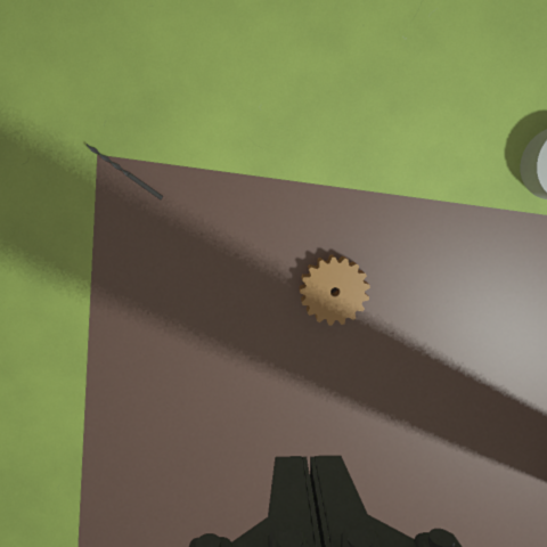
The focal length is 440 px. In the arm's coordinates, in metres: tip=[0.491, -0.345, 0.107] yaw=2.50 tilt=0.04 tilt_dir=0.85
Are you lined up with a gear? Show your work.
Gear: pixel (341, 298)
Spot straight below the gripper: (281, 287)
Gap right in the image ≈ 0.041 m
Gap up in the image ≈ -0.006 m
Image right, in the arm's axes = (cos(yaw), sin(yaw)) = (cos(2.50), sin(2.50)) = (-0.801, 0.598)
Image up, in the arm's axes = (-sin(yaw), cos(yaw)) = (-0.598, -0.801)
Move = gap right * image right + gap up * image up = 0.041 * (-0.801, 0.598) + (-0.006) * (-0.598, -0.801) = (-0.029, 0.029) m
Goal = tip + move = (0.491, -0.345) + (-0.029, 0.029) = (0.462, -0.316) m
Distance to move = sqrt((-0.029)^2 + 0.029^2) = 0.041 m
Lined up (within 0.02 m)? 0.041 >= 0.02, so no
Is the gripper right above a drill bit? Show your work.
Drill bit: pixel (127, 173)
Spot straight below the gripper: (281, 287)
Gap right in the image ≈ -0.102 m
Gap up in the image ≈ 0.080 m
Image right, in the arm's axes = (cos(yaw), sin(yaw)) = (cos(2.50), sin(2.50)) = (-0.801, 0.598)
Image up, in the arm's axes = (-sin(yaw), cos(yaw)) = (-0.598, -0.801)
Move = gap right * image right + gap up * image up = -0.102 * (-0.801, 0.598) + 0.080 * (-0.598, -0.801) = (0.034, -0.125) m
Goal = tip + move = (0.491, -0.345) + (0.034, -0.125) = (0.525, -0.470) m
Distance to move = sqrt(0.034^2 + (-0.125)^2) = 0.130 m
Lined up (within 0.02 m)? 0.130 >= 0.02, so no
